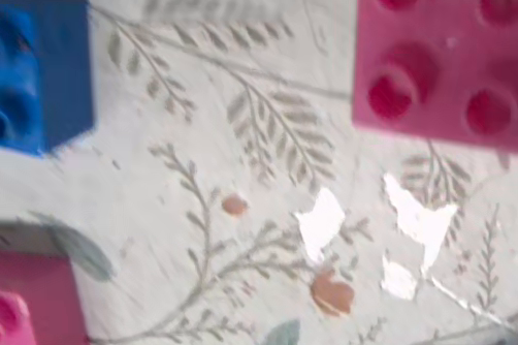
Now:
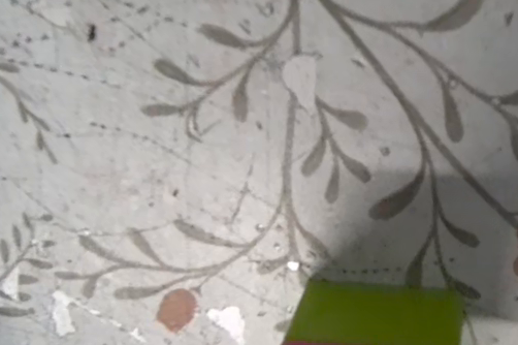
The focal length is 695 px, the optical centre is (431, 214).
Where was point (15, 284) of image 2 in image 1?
out of view
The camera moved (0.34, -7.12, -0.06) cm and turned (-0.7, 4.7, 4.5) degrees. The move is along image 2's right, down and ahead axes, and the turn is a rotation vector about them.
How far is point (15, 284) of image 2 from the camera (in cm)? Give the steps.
Same point in image 1: out of view, so can't triangulate
Depth ≈ 14.7 cm
